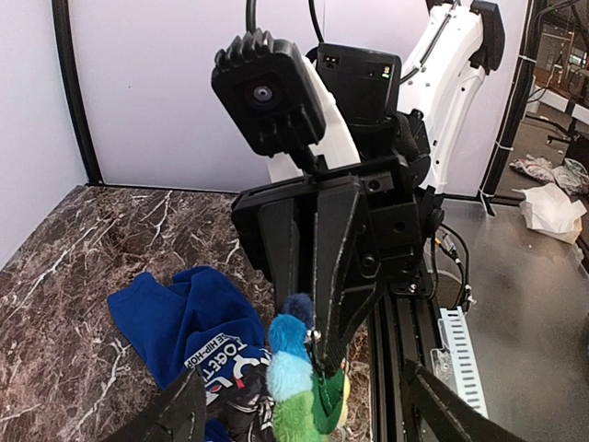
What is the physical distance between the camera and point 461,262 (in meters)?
0.476

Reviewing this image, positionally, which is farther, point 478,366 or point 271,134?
point 478,366

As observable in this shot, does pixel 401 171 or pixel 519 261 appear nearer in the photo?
pixel 401 171

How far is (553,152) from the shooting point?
2919mm

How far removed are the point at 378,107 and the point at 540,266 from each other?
1.851 ft

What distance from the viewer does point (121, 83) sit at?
1.976ft

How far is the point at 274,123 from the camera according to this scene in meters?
0.132

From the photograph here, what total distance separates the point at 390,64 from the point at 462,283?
1.360 ft

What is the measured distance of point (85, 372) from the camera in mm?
331

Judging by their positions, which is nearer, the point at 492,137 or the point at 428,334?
the point at 428,334

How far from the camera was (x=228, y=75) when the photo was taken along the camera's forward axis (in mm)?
112

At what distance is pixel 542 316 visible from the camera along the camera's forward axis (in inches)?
15.88

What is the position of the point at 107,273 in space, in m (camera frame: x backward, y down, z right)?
(-0.475, 0.094, -0.314)

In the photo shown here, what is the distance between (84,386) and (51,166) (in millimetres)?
536

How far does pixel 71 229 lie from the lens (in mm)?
559

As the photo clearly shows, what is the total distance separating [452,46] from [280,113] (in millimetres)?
273

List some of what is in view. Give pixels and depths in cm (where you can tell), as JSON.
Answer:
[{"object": "cable rail", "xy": [457, 350]}, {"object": "brooch", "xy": [296, 382], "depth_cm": 8.6}]

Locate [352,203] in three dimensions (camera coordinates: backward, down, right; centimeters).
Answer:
(-13.7, -0.7, 2.7)
